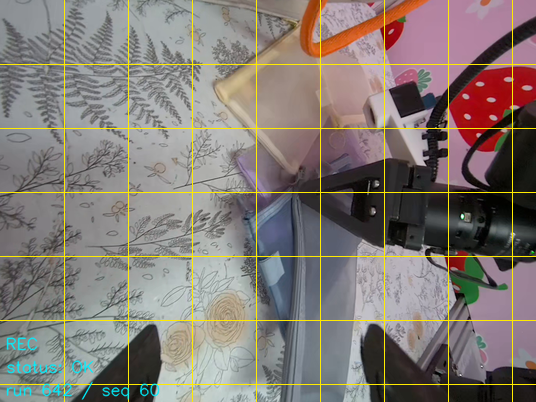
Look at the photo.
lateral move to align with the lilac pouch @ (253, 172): 0.014 m left.
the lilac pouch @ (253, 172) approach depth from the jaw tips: 0.184 m.
